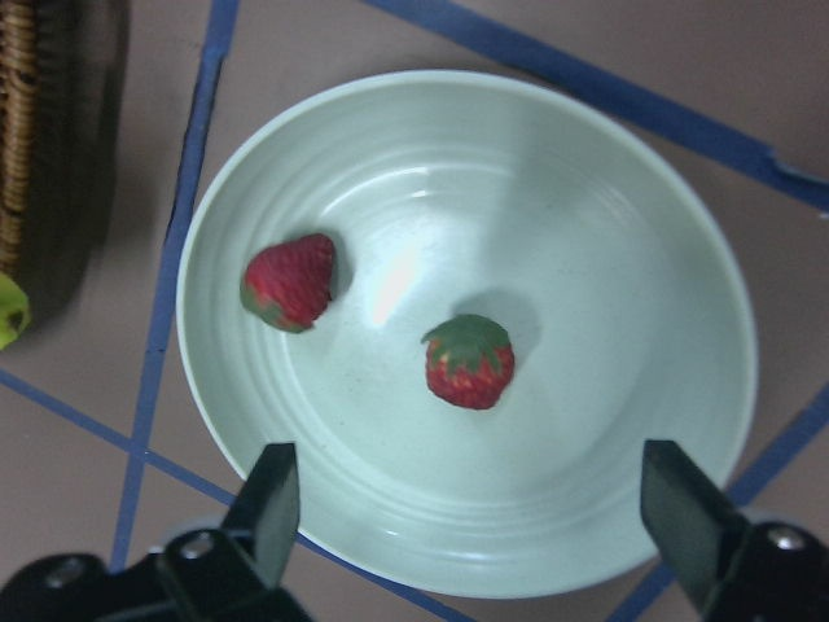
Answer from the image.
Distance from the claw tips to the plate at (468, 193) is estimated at 3.3 inches.
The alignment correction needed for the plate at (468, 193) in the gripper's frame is 0.1 inches right and 2.6 inches up.
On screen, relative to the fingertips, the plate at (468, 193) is higher.
